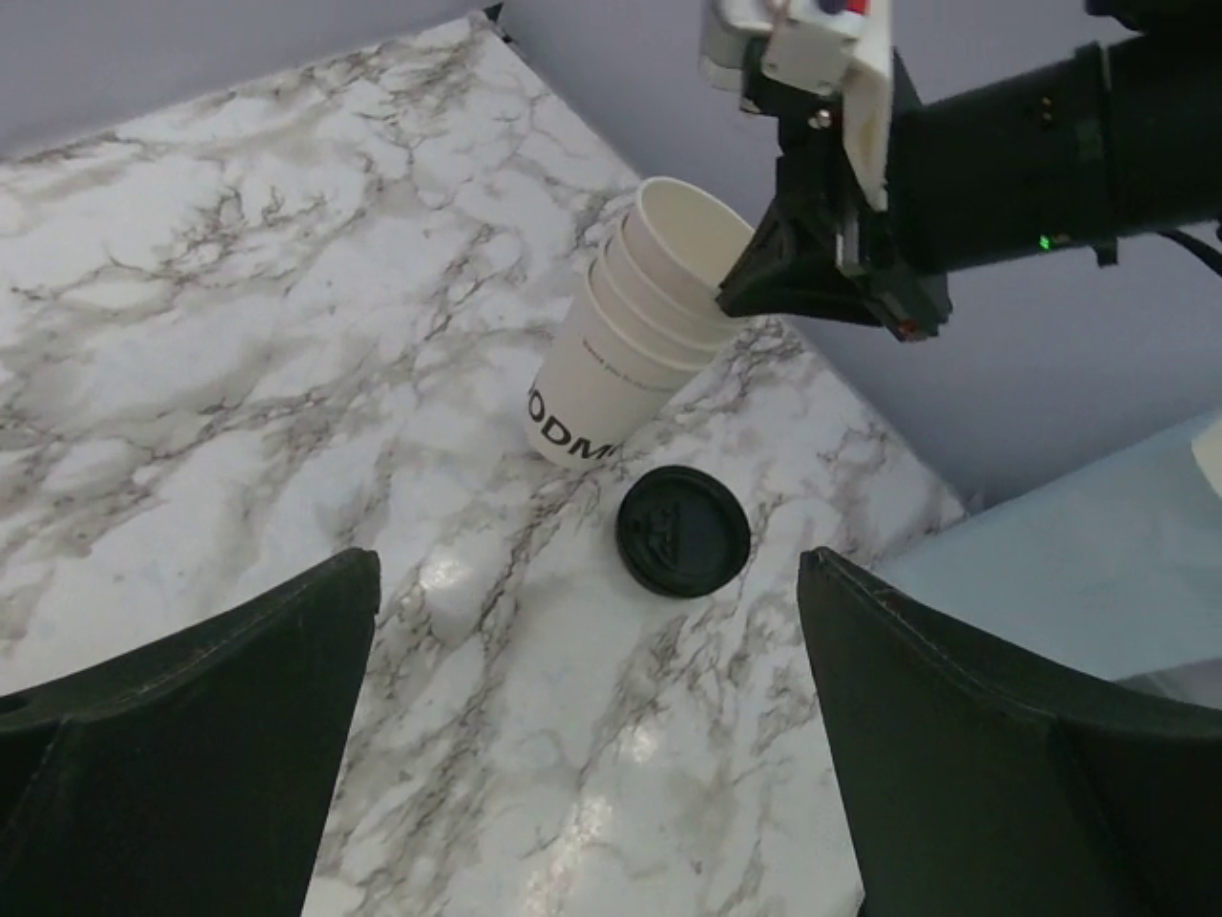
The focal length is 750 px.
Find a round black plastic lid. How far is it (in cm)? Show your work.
Pixel: (680, 526)
Edge pixels: (617, 532), (749, 532)
Size in the image = 749 − 617 = 132 px
Physical size ≈ 9.4 cm
Distance = focal length × physical size / size in the image = 750 × 9.4 / 132 = 53.4 cm
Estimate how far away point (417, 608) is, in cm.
44.1
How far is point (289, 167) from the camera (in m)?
0.53
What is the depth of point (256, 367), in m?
0.46
